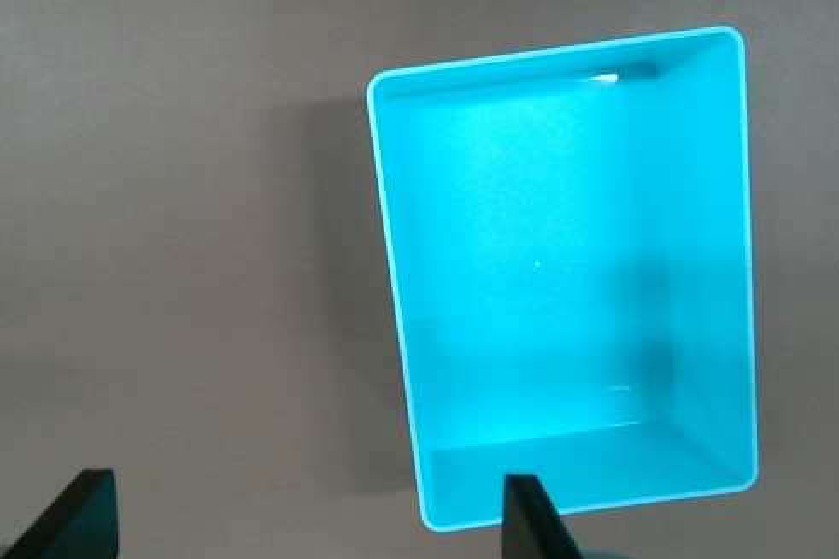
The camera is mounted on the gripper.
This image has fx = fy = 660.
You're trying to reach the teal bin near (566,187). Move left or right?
right
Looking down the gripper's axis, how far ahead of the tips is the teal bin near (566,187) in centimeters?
36.3 cm
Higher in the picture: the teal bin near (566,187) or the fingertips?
the teal bin near (566,187)
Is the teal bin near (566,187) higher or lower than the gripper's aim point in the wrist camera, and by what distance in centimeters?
6.6 cm up
